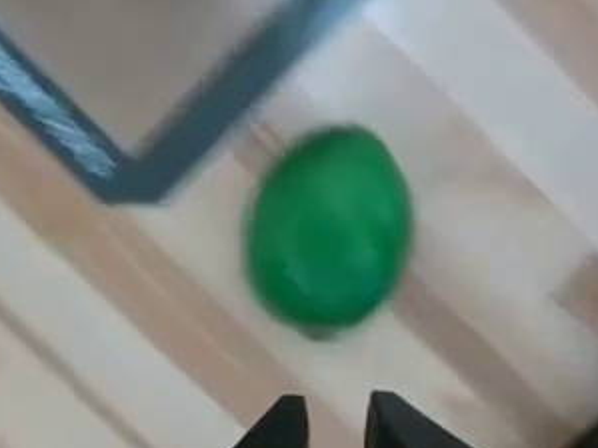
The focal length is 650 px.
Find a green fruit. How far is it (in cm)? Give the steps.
Position in the image: (331, 215)
Edges: (329, 129), (329, 331)
Apparent size = 331 - 129 = 202 px
True size ≈ 8.3 cm
Distance = focal length × true size / apparent size = 650 × 8.3 / 202 = 26.7 cm
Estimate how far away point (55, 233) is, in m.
0.311
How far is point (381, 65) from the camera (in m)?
0.299
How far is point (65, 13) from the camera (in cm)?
30.0
